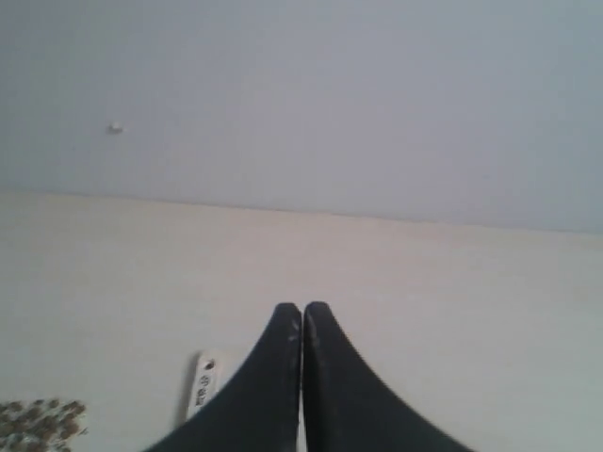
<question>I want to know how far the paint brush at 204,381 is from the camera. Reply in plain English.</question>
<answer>The paint brush at 204,381 is at a depth of 472 mm.</answer>
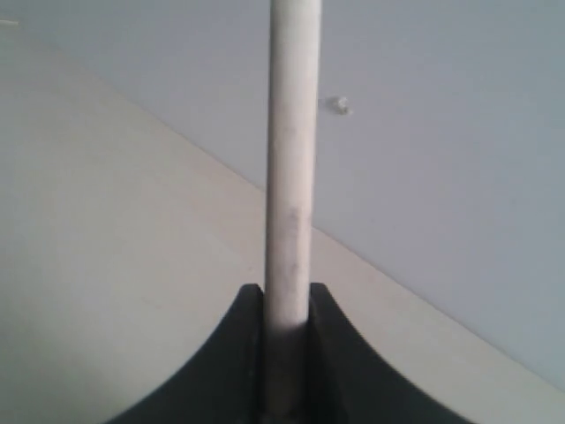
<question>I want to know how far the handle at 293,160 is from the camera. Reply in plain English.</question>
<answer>The handle at 293,160 is at a depth of 85 mm.</answer>
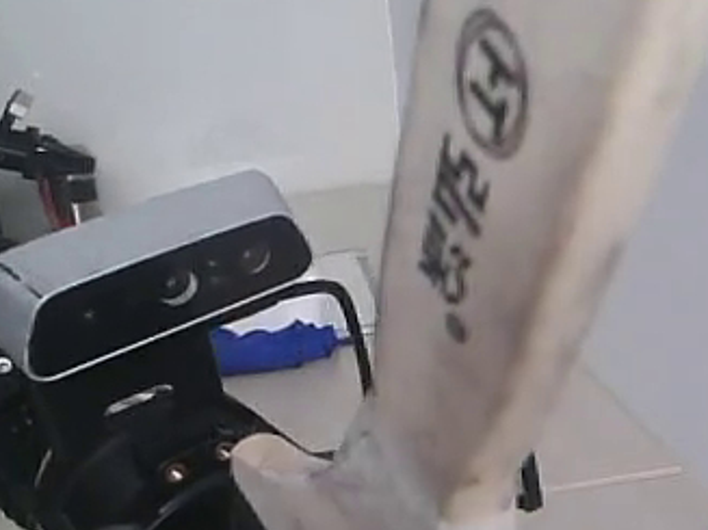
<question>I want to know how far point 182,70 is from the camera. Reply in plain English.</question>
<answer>Point 182,70 is at a depth of 1897 mm.</answer>
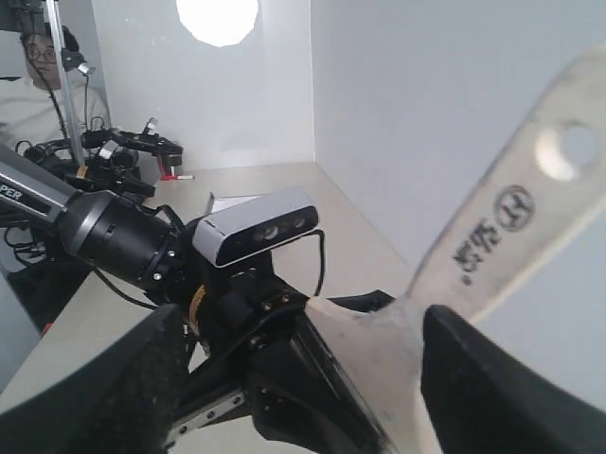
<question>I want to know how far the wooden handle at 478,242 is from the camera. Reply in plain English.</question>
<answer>The wooden handle at 478,242 is at a depth of 129 mm.</answer>
